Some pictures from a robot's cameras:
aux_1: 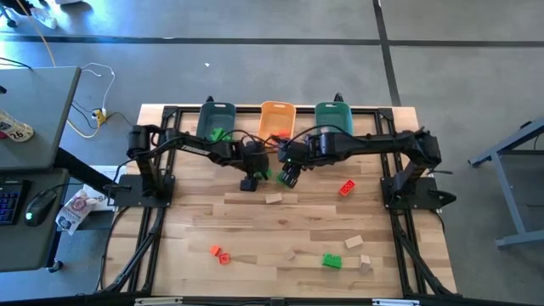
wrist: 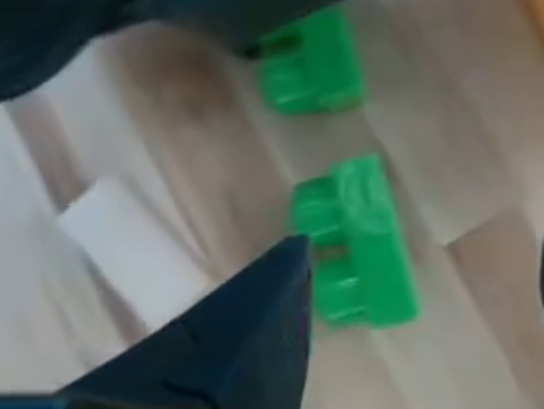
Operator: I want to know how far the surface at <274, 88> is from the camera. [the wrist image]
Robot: 26 centimeters
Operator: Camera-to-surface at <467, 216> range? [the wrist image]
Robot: 27 centimeters
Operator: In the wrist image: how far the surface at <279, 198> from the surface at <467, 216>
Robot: 8 centimeters
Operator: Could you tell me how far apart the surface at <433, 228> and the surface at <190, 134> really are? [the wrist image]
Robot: 11 centimeters
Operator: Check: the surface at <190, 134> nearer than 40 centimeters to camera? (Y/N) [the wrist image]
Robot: Y
